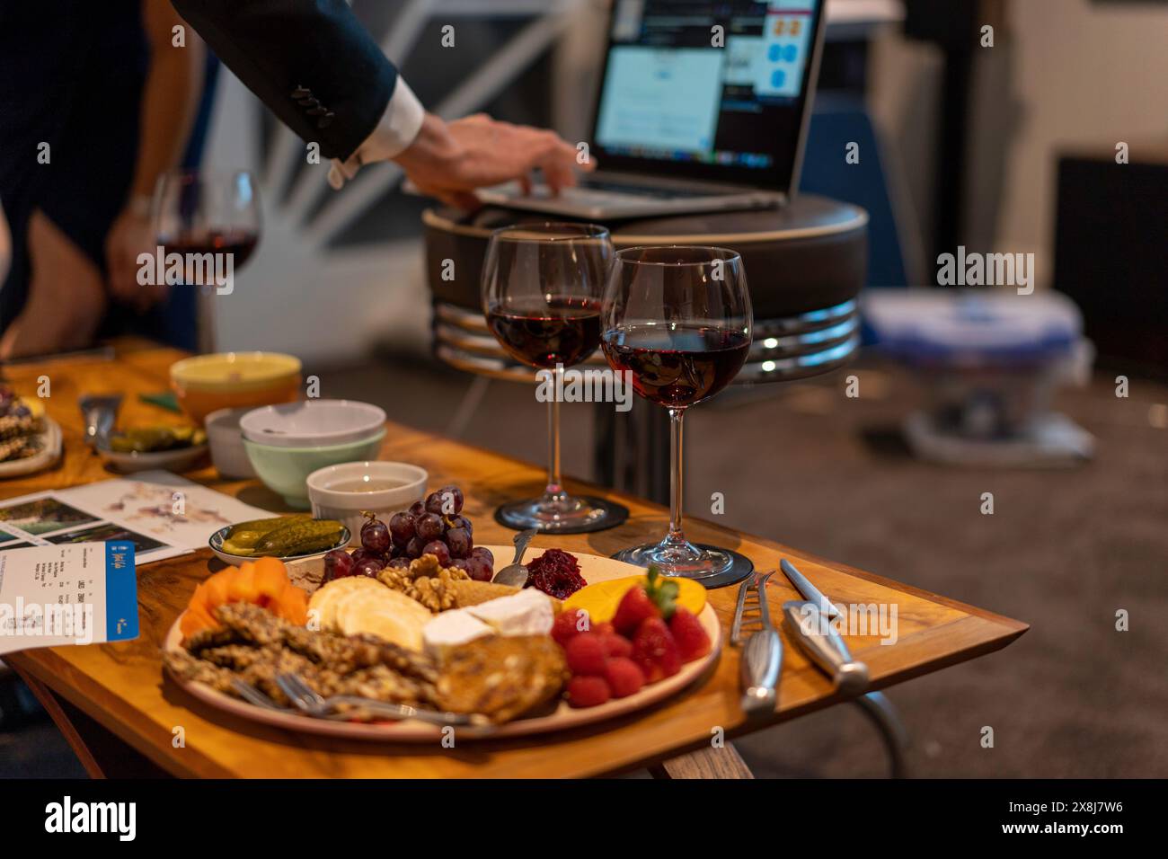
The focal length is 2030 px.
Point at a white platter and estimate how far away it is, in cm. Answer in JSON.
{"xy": [433, 733], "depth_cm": 116.9}
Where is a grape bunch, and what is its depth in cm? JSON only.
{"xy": [416, 540], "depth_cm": 138.9}
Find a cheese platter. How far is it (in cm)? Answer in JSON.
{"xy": [443, 637], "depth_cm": 121.2}
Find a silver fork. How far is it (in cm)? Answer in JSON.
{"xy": [369, 704], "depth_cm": 117.6}
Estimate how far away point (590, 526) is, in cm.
156.4
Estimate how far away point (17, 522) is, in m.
1.586
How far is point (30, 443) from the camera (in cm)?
176.0
